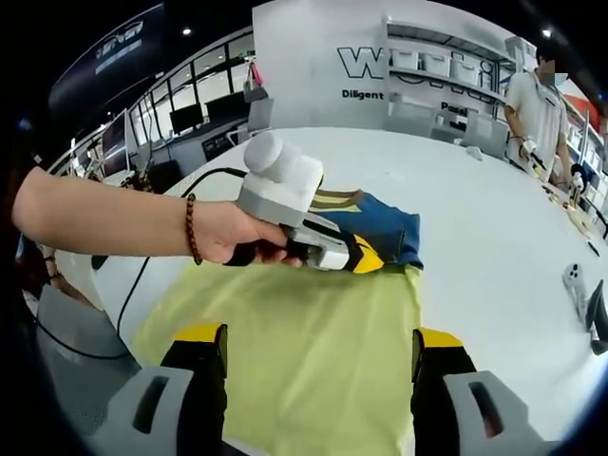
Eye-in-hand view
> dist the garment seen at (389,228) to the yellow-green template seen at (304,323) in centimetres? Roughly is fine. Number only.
20
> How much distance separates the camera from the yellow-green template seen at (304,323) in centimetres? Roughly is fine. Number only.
21
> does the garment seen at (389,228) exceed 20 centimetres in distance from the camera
yep
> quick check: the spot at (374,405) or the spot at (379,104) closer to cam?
spot at (374,405)
